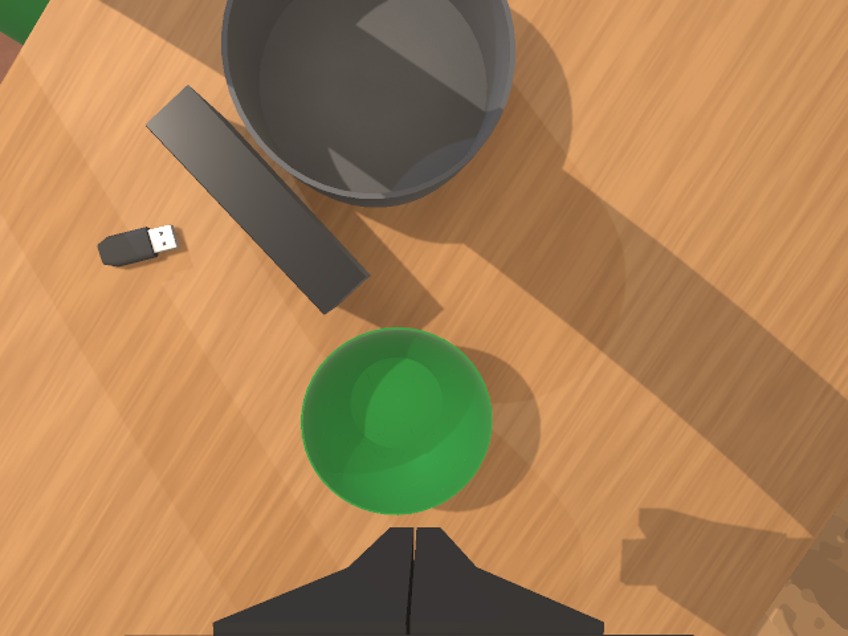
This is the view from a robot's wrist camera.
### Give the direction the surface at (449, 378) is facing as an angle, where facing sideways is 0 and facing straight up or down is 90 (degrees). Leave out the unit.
34

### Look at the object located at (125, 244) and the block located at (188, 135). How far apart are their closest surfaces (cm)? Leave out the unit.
3

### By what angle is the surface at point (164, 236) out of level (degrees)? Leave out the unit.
2

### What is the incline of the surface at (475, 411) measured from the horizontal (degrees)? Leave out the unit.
65

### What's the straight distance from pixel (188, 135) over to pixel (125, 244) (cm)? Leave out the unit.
8

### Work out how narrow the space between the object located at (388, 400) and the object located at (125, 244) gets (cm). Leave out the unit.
10

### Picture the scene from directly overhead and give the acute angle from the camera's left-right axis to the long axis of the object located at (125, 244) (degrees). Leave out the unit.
14

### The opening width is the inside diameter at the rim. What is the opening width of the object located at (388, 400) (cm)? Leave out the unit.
9

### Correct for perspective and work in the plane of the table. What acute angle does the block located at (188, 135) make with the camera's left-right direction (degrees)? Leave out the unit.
48

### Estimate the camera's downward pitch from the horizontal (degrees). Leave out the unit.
84

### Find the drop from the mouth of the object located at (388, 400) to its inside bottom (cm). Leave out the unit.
4

